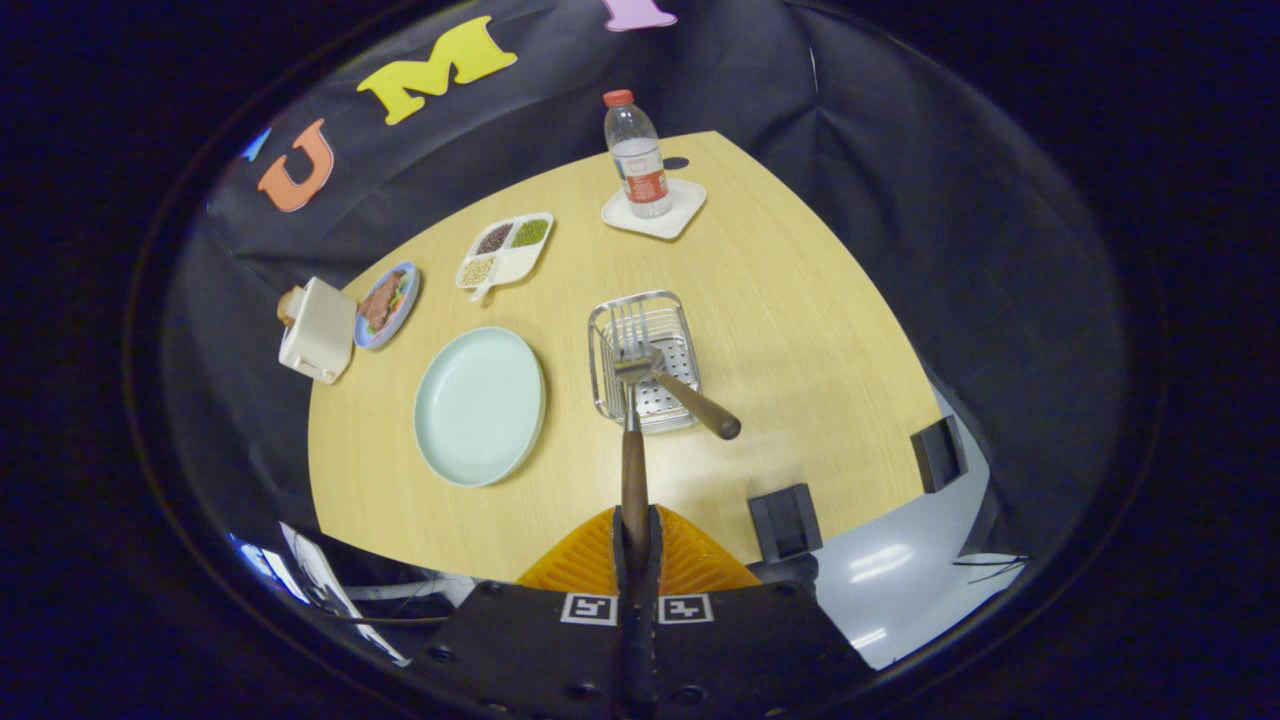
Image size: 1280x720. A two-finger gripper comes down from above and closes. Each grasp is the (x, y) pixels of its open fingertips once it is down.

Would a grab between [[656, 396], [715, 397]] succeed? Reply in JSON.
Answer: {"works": false, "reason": "finger_hits_object"}

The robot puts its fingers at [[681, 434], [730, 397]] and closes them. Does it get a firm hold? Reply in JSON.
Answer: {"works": true}

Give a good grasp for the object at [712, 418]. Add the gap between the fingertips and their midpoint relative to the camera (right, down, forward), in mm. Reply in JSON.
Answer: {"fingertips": [[663, 413], [707, 380]], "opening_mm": 34, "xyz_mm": [21, 19, 186]}

